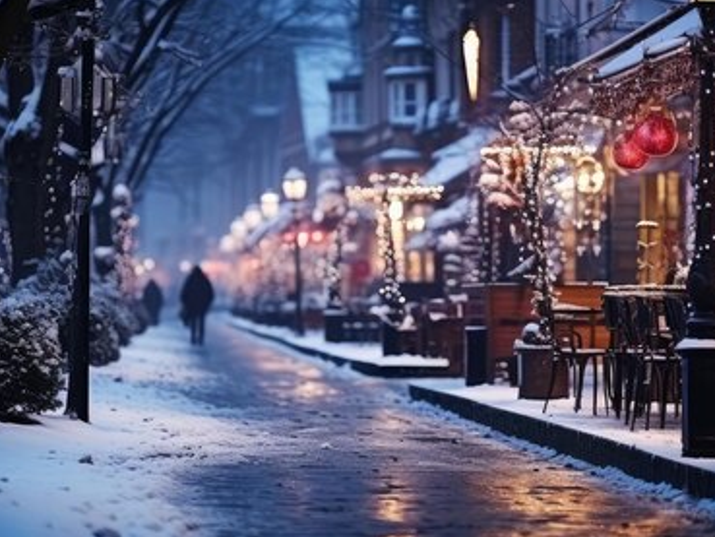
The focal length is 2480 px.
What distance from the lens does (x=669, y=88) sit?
87.9 ft

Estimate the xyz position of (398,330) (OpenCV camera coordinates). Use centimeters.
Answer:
(76, 116, 4617)

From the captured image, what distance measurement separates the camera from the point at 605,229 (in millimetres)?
47599

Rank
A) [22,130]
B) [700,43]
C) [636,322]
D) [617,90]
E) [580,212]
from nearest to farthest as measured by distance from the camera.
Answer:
[700,43] < [636,322] < [617,90] < [22,130] < [580,212]

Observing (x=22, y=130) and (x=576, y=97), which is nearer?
(x=22, y=130)

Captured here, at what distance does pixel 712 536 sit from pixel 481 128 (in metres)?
40.9

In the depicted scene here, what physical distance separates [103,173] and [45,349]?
25.6m

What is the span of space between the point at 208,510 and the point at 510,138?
21425mm

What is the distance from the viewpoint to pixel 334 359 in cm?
4958

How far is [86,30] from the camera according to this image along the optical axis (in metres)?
24.5

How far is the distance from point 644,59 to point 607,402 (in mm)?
3596

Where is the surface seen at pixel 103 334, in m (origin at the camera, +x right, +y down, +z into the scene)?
(-4.10, 1.06, 40.17)

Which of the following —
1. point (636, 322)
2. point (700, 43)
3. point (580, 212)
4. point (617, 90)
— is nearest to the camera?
point (700, 43)

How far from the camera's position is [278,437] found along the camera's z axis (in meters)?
24.7

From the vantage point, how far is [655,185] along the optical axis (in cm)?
4601

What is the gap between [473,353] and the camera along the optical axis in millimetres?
33277

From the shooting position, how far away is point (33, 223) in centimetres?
3415

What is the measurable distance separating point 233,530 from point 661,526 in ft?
8.98

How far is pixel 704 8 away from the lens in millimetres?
19004

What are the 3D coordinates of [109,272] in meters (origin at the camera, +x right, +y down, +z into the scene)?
(-5.03, 0.08, 50.39)

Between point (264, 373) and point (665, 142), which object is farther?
point (264, 373)

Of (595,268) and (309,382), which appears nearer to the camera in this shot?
(309,382)

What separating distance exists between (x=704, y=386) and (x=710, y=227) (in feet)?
4.05
